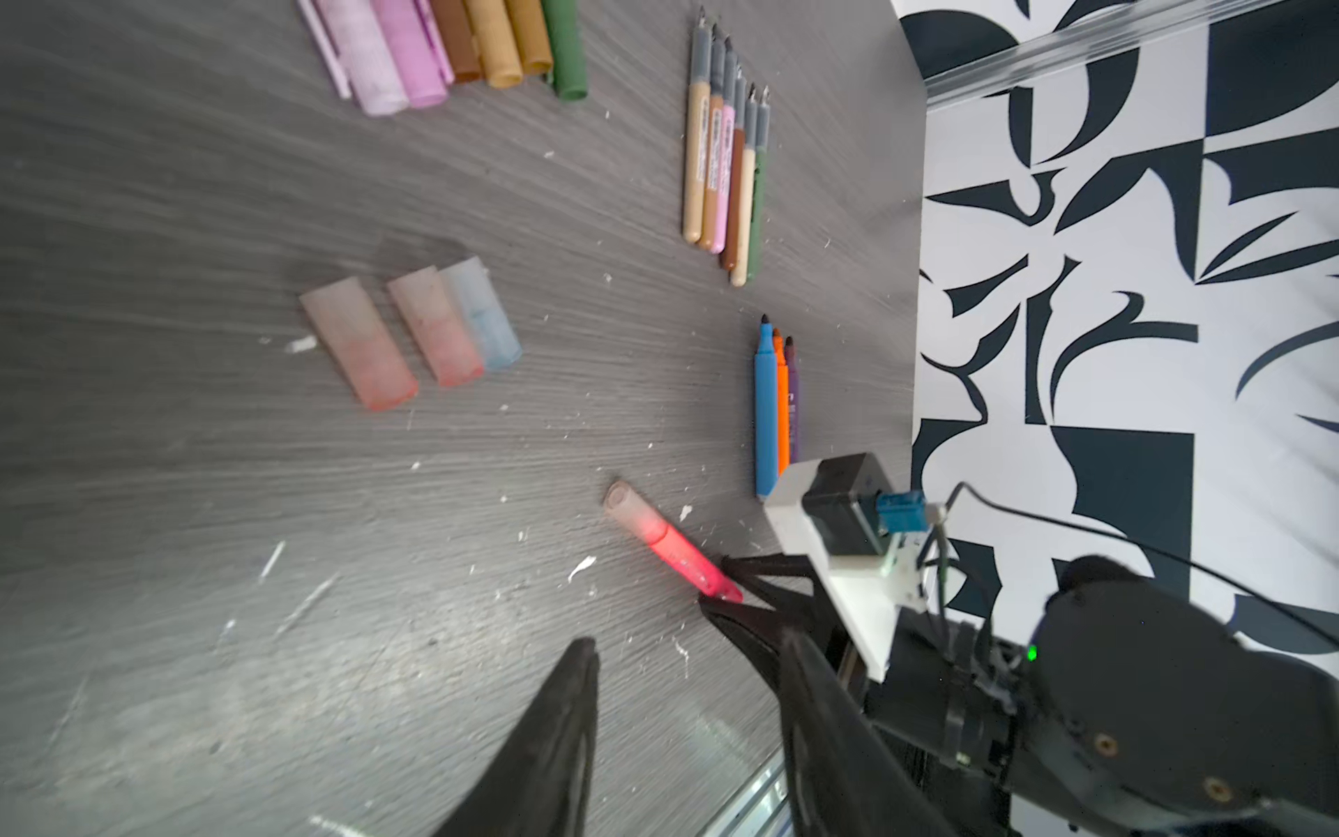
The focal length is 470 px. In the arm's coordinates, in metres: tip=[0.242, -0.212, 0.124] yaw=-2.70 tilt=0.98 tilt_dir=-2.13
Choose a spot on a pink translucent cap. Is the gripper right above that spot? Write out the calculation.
Pink translucent cap: pixel (341, 309)
Spot straight below the gripper: (427, 555)
Offset right in the picture: about -0.029 m
Offset up in the picture: about 0.075 m
Picture right, in the arm's axes = (cos(yaw), sin(yaw)) = (cos(-2.70), sin(-2.70)) = (-0.904, -0.427)
Picture up, in the arm's axes = (-sin(yaw), cos(yaw)) = (0.427, -0.904)
Move = offset right * picture right + offset up * picture up = -0.029 * (-0.904, -0.427) + 0.075 * (0.427, -0.904) = (0.058, -0.055) m
New position = tip + move = (0.242, -0.212) + (0.058, -0.055) = (0.300, -0.267) m
Distance to move = sqrt(0.058^2 + (-0.055)^2) = 0.080 m
Lined up (within 0.02 m)? 0.080 >= 0.02, so no
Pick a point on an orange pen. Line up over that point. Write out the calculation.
Orange pen: pixel (778, 344)
Spot straight below the gripper: (427, 555)
Offset right in the picture: about 0.234 m
Offset up in the picture: about 0.088 m
Picture right, in the arm's axes = (cos(yaw), sin(yaw)) = (cos(-2.70), sin(-2.70)) = (-0.904, -0.427)
Picture up, in the arm's axes = (-sin(yaw), cos(yaw)) = (0.427, -0.904)
Move = offset right * picture right + offset up * picture up = 0.234 * (-0.904, -0.427) + 0.088 * (0.427, -0.904) = (-0.174, -0.179) m
New position = tip + move = (0.242, -0.212) + (-0.174, -0.179) = (0.068, -0.391) m
Distance to move = sqrt((-0.174)^2 + (-0.179)^2) = 0.250 m
Already lined up (within 0.02 m)? 0.250 >= 0.02, so no
